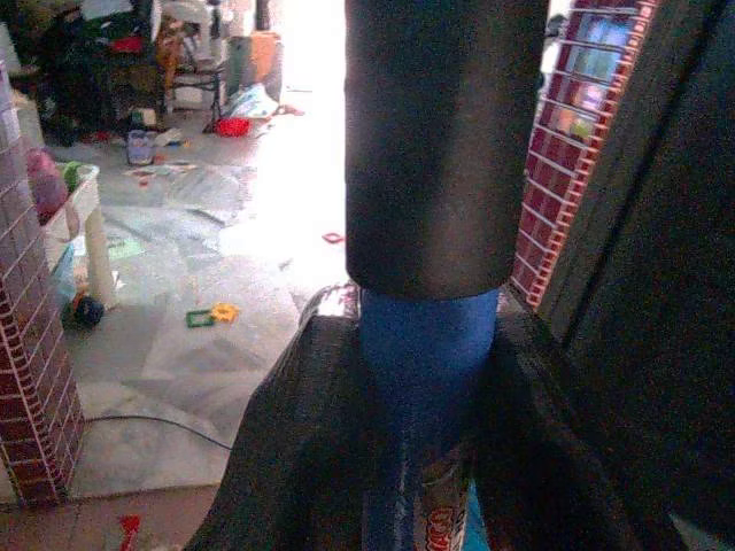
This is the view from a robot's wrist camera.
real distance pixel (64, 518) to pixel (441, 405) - 40.7 in
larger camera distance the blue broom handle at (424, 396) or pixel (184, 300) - pixel (184, 300)
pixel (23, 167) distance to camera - 28.3 in
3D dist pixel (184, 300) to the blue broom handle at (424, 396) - 58.2 in
